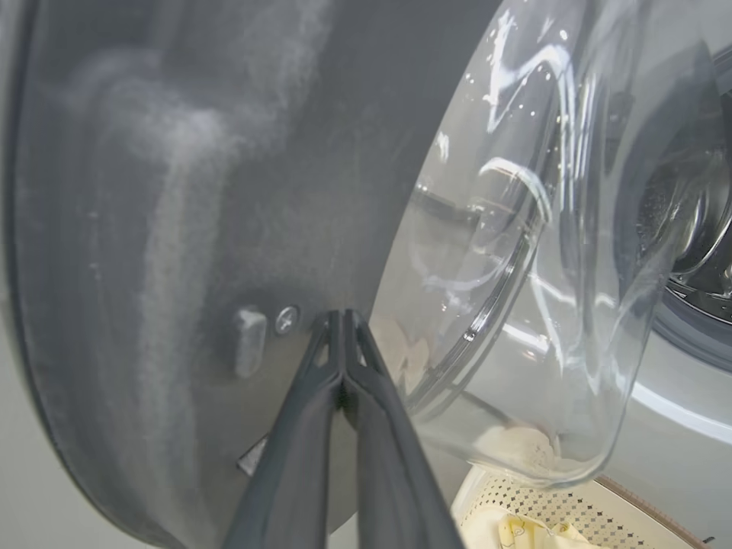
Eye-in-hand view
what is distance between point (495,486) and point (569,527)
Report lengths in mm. 97 mm
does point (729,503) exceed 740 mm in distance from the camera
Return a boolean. false
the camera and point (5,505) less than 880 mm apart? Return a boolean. true
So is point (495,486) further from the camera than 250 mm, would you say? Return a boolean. true
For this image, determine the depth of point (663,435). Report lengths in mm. Point (663,435) sits about 455 mm away.
